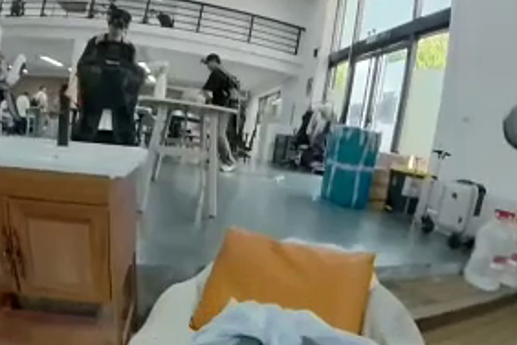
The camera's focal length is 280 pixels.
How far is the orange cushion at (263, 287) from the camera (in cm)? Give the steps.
Real span ≈ 50.8 cm
Endpoints: (208, 277), (363, 306)
Apparent span = sqrt((363 - 208)^2 + (306 - 277)^2) = 158 px
Distance = focal length * real span / apparent span = 280 * 50.8 / 158 = 90.0 cm
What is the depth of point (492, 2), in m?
2.149
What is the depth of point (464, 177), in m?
2.614
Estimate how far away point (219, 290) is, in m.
0.867
